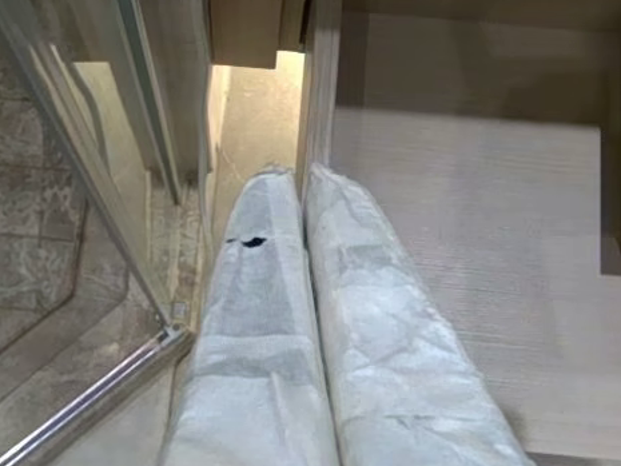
Could you estimate how far the spot at (568,59) is from the camera?

around 29.3 in

Depth check: which is nearer the camera, the spot at (504,253) or the spot at (28,274)?

the spot at (504,253)

Say the depth of the spot at (38,341).

around 33.9 in

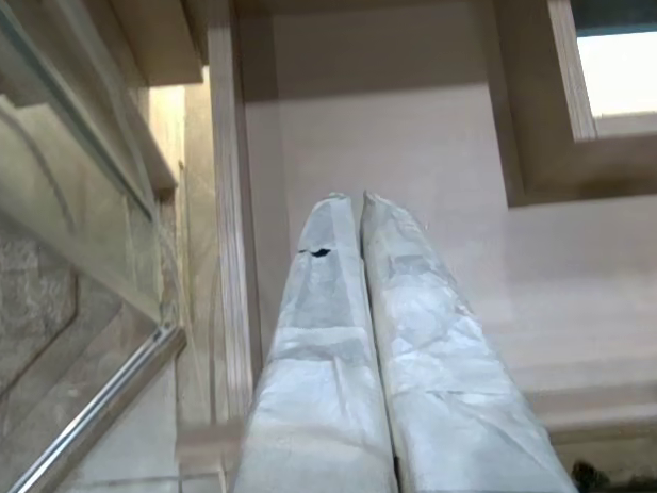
Could you estimate how far the spot at (437,79) is from the camera?

around 25.4 in

Depth check: which is nearer the camera, the spot at (84,311) or the spot at (520,211)?

the spot at (520,211)

Say the depth of the spot at (181,299).

around 32.0 in

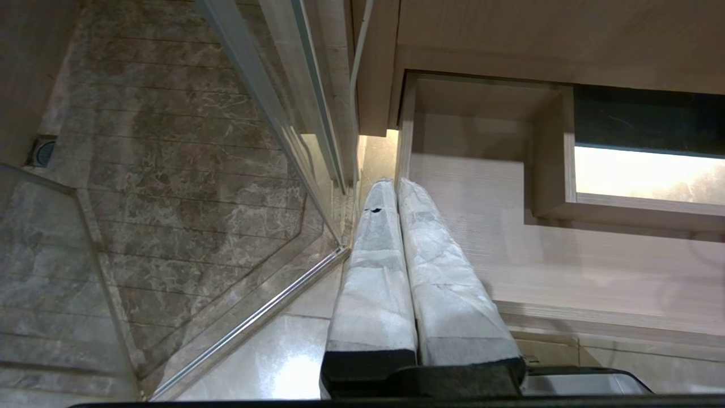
Could you estimate how far the spot at (706,205) is from the camera?

around 22.6 in

Depth check: which is nearer the camera, the spot at (367,130) or the spot at (661,208)?

the spot at (661,208)

Say the depth of the spot at (676,107).

around 29.8 in

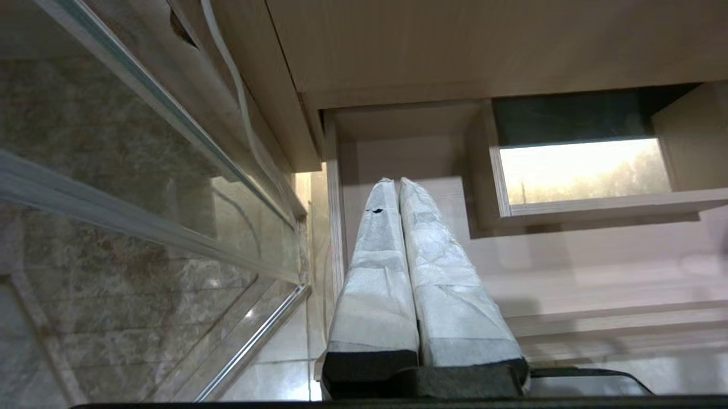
Could you estimate how far the spot at (583,303) is from the camera?

around 25.7 in

Depth check: which is nearer the camera, the spot at (584,121) or the spot at (207,97)?

the spot at (207,97)

Say the depth of the spot at (30,242).

around 35.1 in

